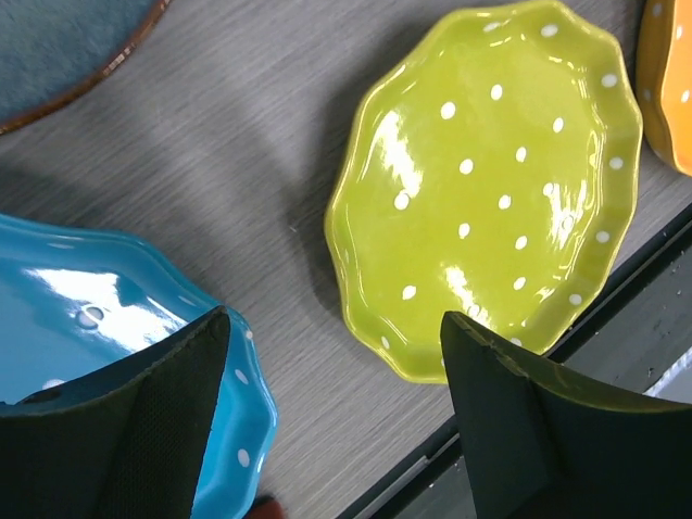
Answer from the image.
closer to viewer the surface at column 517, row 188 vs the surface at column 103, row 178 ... the surface at column 103, row 178
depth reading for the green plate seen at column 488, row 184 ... 221 mm
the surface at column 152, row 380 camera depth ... 85 mm
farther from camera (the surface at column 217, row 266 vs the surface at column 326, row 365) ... the surface at column 326, row 365
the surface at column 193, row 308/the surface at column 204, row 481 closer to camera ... the surface at column 193, row 308
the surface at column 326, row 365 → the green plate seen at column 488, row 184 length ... 128 mm
